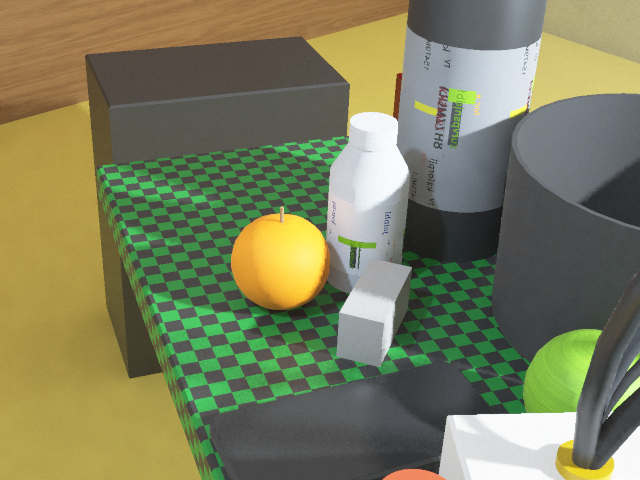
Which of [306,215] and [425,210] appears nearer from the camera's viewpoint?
[425,210]

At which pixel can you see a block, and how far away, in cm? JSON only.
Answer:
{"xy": [373, 312], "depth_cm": 57.1}

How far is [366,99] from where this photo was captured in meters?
3.219

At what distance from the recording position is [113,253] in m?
1.882

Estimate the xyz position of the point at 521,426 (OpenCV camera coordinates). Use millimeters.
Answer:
(88, 82, 428)

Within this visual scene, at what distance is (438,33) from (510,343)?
0.198 metres

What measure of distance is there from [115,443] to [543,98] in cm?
206.2

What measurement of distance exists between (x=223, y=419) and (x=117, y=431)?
53.44 inches

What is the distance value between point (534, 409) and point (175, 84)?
52.62 inches

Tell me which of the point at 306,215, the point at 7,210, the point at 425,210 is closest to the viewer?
the point at 425,210

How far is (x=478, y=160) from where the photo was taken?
0.643 meters

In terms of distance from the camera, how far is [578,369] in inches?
19.24

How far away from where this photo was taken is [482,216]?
66.8 centimetres

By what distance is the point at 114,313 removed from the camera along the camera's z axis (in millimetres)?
2017

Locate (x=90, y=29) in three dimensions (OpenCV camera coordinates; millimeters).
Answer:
(-708, -650, 3015)

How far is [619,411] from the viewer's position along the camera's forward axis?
0.380 meters

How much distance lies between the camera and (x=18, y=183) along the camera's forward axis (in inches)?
103.26

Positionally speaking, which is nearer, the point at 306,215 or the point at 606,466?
the point at 606,466
